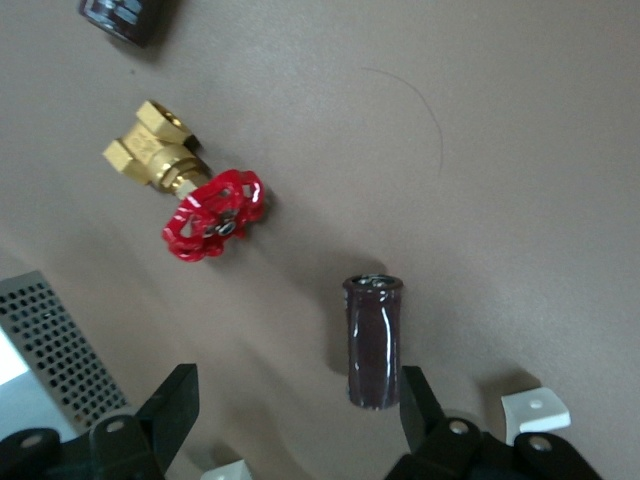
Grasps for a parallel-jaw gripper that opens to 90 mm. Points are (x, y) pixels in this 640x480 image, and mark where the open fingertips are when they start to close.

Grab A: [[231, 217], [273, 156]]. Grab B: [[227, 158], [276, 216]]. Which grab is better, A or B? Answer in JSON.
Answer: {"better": "B", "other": "finger_hits_object"}

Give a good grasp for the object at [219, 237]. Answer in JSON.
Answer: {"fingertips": [[174, 173], [263, 268]]}

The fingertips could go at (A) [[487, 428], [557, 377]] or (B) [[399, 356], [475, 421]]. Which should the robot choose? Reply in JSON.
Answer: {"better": "A", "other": "misses"}

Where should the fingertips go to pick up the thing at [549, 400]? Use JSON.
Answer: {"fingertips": [[471, 427], [579, 378]]}

